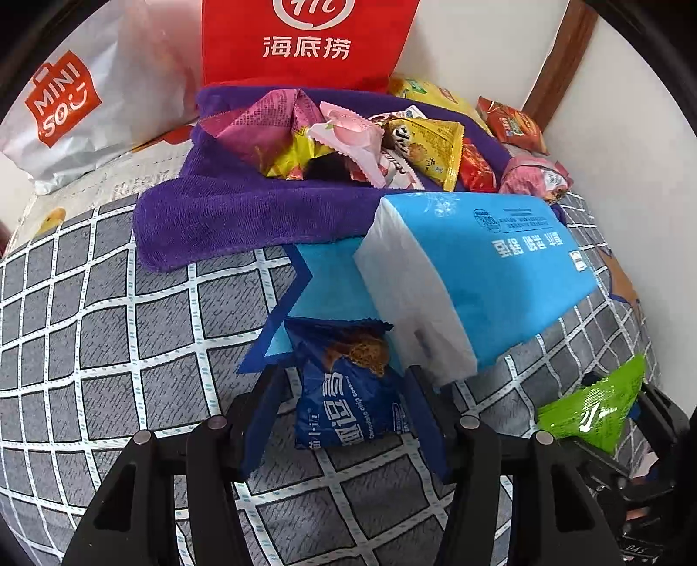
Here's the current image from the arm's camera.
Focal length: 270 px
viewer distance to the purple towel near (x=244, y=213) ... 0.13 meters
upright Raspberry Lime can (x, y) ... not in frame
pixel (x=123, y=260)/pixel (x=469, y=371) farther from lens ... pixel (x=123, y=260)
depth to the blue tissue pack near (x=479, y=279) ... 0.10 meters
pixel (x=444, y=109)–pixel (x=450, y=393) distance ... 0.36 meters
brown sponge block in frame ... NO
